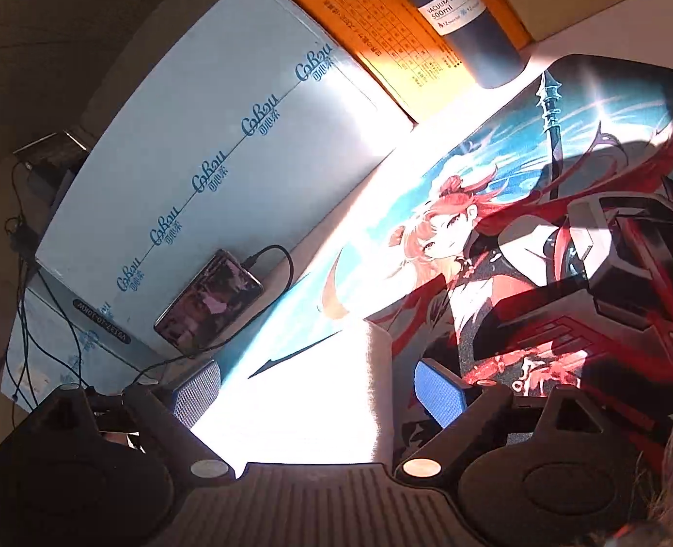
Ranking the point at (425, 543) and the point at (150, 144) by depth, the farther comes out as the point at (150, 144).
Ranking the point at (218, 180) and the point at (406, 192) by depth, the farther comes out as the point at (218, 180).
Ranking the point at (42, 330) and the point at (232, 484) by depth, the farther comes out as the point at (42, 330).
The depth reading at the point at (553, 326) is 14 cm.
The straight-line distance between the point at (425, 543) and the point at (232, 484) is 3 cm.
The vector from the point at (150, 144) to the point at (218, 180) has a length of 9 cm.
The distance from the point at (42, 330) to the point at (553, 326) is 64 cm.
